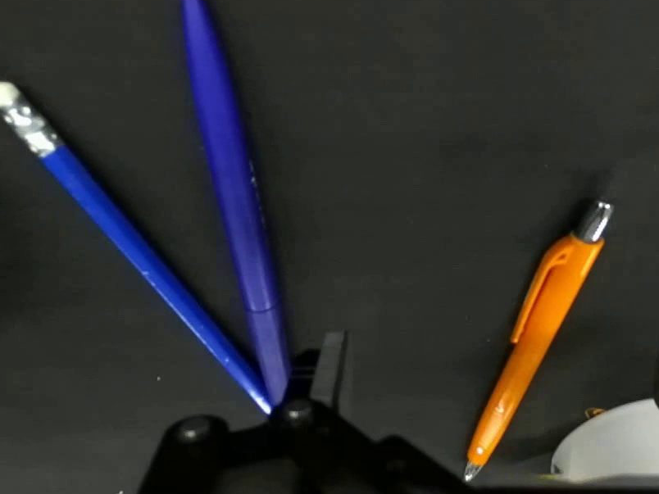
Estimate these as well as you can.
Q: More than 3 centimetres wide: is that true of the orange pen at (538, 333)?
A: Nope
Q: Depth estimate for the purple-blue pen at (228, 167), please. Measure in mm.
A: Around 146 millimetres
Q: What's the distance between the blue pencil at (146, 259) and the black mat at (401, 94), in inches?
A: Around 3.5 inches
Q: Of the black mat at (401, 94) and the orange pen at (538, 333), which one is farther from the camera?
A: The orange pen
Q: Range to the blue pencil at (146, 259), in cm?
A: Around 16.5 centimetres
